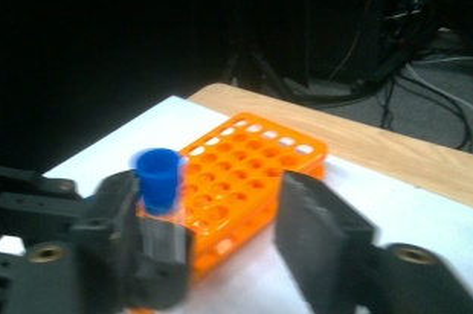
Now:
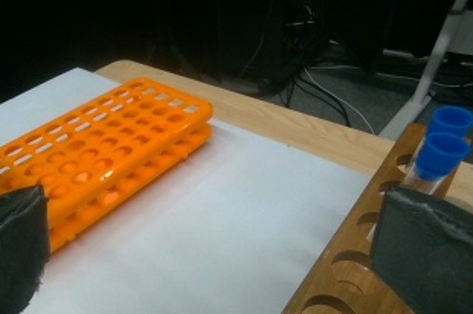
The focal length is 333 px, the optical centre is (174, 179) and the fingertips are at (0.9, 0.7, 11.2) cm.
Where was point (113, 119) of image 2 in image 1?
[221, 161]
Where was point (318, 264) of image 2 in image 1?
out of view
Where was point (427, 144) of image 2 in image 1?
out of view
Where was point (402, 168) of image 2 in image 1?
out of view
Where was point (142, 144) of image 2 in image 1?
[256, 189]
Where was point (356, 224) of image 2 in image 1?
out of view
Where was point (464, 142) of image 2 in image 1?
out of view
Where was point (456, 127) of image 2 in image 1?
out of view
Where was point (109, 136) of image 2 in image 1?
[219, 180]
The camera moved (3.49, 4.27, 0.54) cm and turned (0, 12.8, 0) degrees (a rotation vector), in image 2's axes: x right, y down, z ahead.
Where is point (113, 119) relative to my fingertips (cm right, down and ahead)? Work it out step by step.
Same point in image 1: (221, 161)
Lens distortion: small
With the camera's turn undone = (221, 161) rotated by (0, -12.8, 0) degrees = (146, 161)
Disparity in y = 161 - 119 = 42 px
Pixels from centre = 161 - 179 = -18 px
Depth = (focal length × move down - pixels from centre × move ahead) / disparity = (333 × 4.27 - (-18) × 0.54) / 42 = (1421.91 - (-9.72)) / 42 = 1431.63 / 42 = 34.1 cm
Right of the camera = (x - centre x) × depth / focal length = (113 - 174) × 34.1 / 333 = -6.2 cm
Down from the camera = (y - centre y) × depth / focal length = (119 - 179) × 34.1 / 333 = -6.1 cm
From the fingertips = (right, down, depth) - fingertips = (-6.2, -6.1, 34.1) - (0.9, 0.7, 11.2) = (-7.1, -6.8, 22.9) cm
Between the fingers? no
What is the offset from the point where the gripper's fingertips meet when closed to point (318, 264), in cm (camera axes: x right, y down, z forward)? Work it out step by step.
Same point in image 1: out of view, so can't triangulate
Depth by eye ≈ 15.5 cm
Right of the camera = (x - centre x) × depth / focal length = (318 - 174) × 15.5 / 333 = 6.7 cm
Down from the camera = (y - centre y) × depth / focal length = (264 - 179) × 15.5 / 333 = 4.0 cm
From the fingertips = (right, down, depth) - fingertips = (6.7, 4.0, 15.5) - (0.9, 0.7, 11.2) = (5.8, 3.3, 4.3) cm
Between the fingers? no
